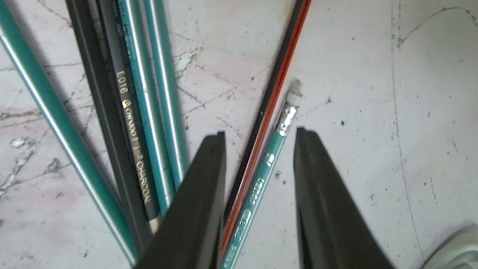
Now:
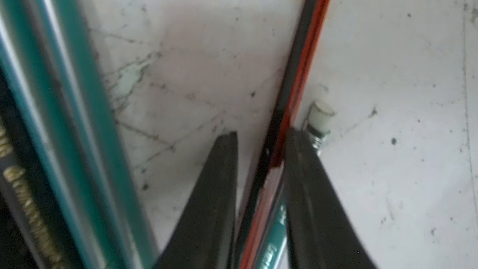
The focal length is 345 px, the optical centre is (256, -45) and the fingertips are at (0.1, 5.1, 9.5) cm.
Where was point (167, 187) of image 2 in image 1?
[198, 129]
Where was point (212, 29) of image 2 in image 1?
[232, 37]
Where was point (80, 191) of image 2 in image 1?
[156, 120]
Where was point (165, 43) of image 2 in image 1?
[205, 42]
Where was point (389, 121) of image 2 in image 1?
[339, 108]
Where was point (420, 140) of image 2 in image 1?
[361, 125]
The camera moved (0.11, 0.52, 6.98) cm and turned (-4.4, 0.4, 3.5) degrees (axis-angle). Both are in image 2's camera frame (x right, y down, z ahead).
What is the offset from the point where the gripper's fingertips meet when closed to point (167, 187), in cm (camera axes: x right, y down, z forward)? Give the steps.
Match in image 1: (198, 129)
Lens distortion: small
With the camera's turn undone = (198, 129) rotated by (4.4, -0.4, -3.5) degrees = (207, 100)
Shift in y = 100 - 187 = -87 px
Pixels from centre = 100 - (-45) = 145 px
Depth = (focal length * move down - pixels from centre * move ahead) / shift = (345 * 0.52 - 145 * 6.98) / (-87) = (179.4 - 1012.1) / (-87) = -832.7 / (-87) = 9.6 cm
Right of the camera ~ -2.5 cm
Down from the camera ~ 6.0 cm
Offset = (right, down, depth) - fingertips = (-2.5, 6.0, 9.6) - (0.1, 5.1, 9.5) = (-2.6, 0.9, 0.1) cm
Between the fingers? maybe
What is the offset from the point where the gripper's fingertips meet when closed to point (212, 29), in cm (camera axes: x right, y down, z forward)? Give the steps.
Match in image 1: (232, 37)
Lens distortion: small
With the camera's turn undone = (232, 37) rotated by (4.4, -0.4, -3.5) degrees = (234, 11)
Shift in x = 234 - 212 = 22 px
Pixels from centre = 234 - 256 = -22 px
Depth = (focal length * move right - pixels from centre * move ahead) / shift = (345 * 0.11 - (-22) * 6.98) / 22 = (37.95 - (-153.56)) / 22 = 191.51 / 22 = 8.7 cm
Right of the camera ~ -1.1 cm
Down from the camera ~ 1.7 cm
Offset = (right, down, depth) - fingertips = (-1.1, 1.7, 8.7) - (0.1, 5.1, 9.5) = (-1.2, -3.4, -0.8) cm
Between the fingers? no
